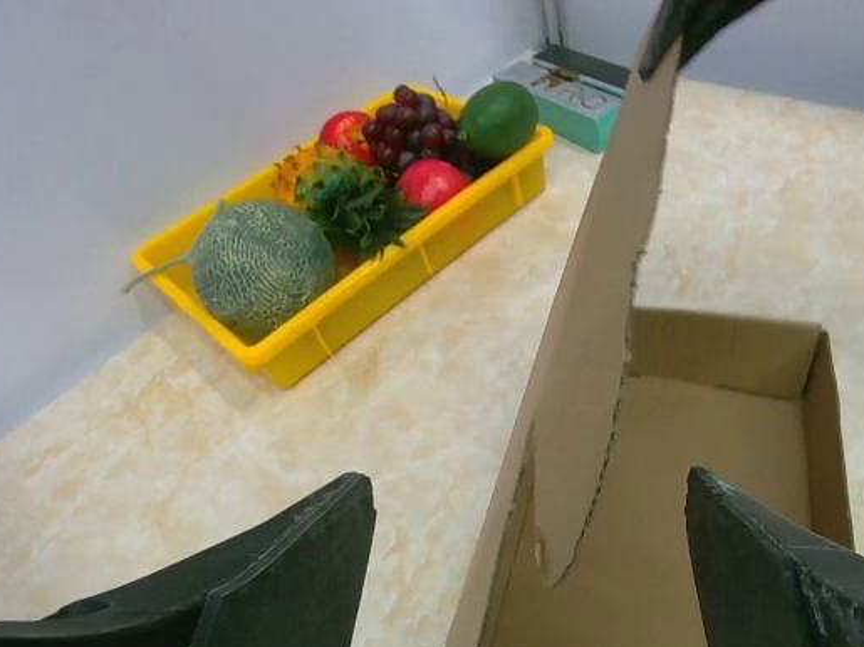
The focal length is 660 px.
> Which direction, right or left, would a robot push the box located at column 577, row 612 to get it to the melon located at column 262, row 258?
left
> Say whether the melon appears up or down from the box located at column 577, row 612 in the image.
up
